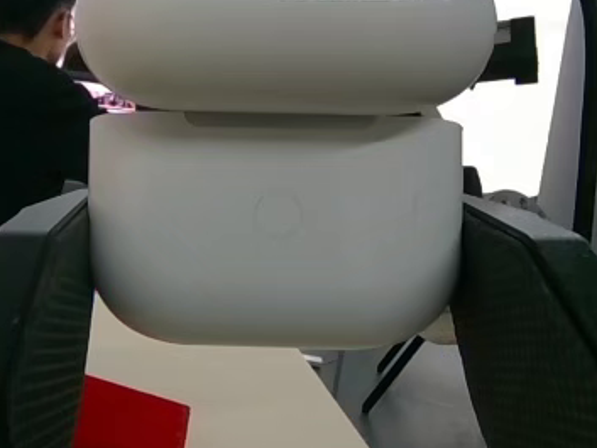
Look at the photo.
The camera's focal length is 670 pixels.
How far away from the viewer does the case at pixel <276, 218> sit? approx. 8.6 centimetres
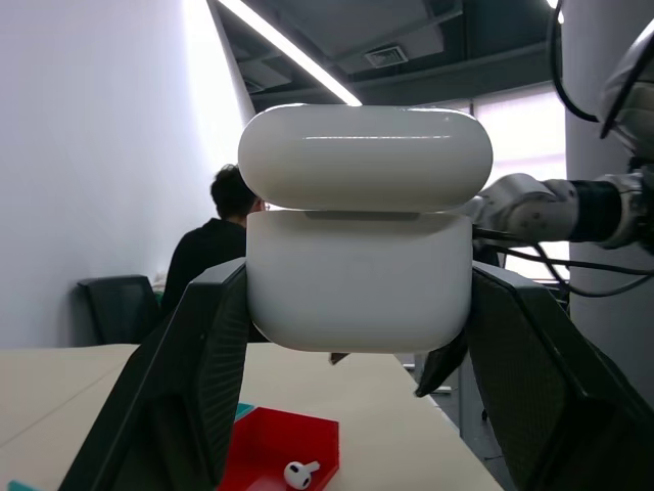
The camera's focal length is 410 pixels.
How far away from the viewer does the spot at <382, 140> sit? approx. 7.5 centimetres
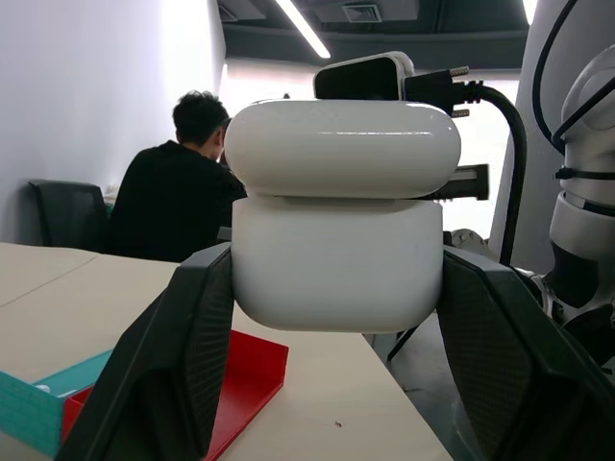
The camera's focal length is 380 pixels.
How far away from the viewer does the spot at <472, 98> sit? approx. 17.0 centimetres
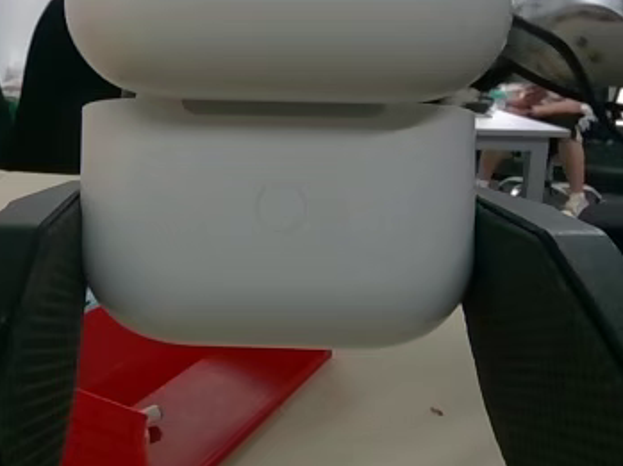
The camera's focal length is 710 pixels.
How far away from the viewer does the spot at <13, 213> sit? approx. 8.3 centimetres
